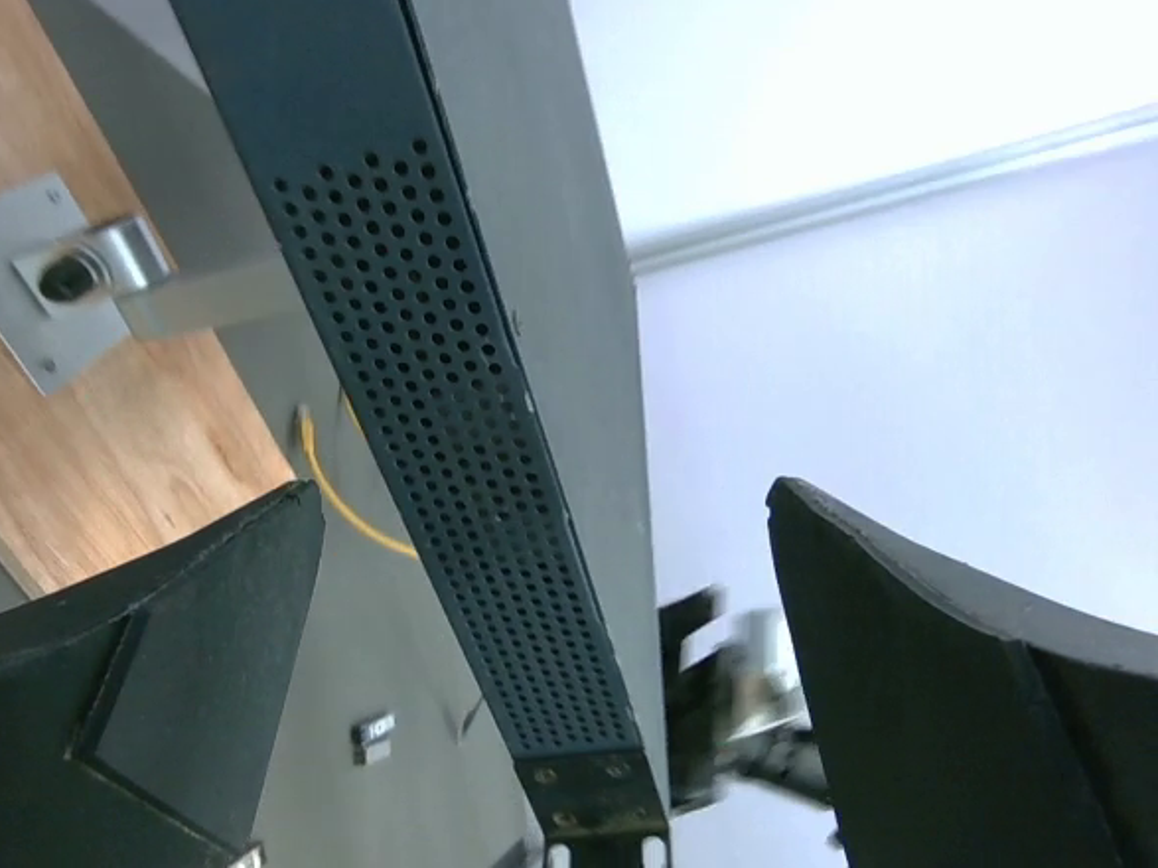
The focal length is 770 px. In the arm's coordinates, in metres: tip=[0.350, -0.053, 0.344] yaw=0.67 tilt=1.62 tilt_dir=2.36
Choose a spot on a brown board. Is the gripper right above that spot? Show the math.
Brown board: pixel (81, 478)
Going straight down, the gripper lands: left of the picture
Error right in the picture ≈ 0.088 m
Error up in the picture ≈ 0.178 m
Picture right, in the arm's axes = (cos(yaw), sin(yaw)) = (cos(0.67), sin(0.67)) = (0.784, 0.621)
Picture up, in the arm's axes = (-sin(yaw), cos(yaw)) = (-0.621, 0.784)
Move = error right × picture right + error up × picture up = 0.088 × (0.784, 0.621) + 0.178 × (-0.621, 0.784) = (-0.042, 0.194) m
Goal = tip + move = (0.350, -0.053) + (-0.042, 0.194) = (0.308, 0.141) m
Distance to move = √((-0.042)² + 0.194²) = 0.198 m
Lined up (within 0.02 m)? 0.198 ≥ 0.02, so no
